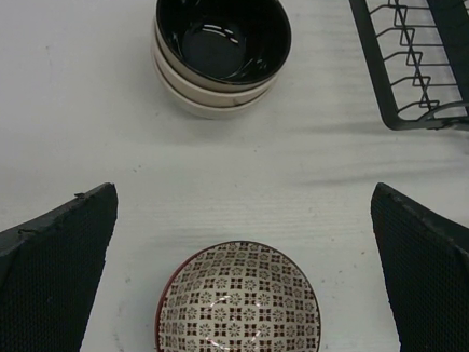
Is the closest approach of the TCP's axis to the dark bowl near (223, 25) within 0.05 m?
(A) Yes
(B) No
(B)
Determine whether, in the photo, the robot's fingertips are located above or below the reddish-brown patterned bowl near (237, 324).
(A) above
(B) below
(A)
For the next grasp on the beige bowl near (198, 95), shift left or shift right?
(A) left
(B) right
(A)
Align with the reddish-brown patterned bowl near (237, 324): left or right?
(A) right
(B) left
(B)
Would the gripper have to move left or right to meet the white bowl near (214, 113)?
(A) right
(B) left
(B)
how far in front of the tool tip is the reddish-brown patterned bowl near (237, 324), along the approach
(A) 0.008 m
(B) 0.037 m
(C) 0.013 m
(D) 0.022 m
(B)
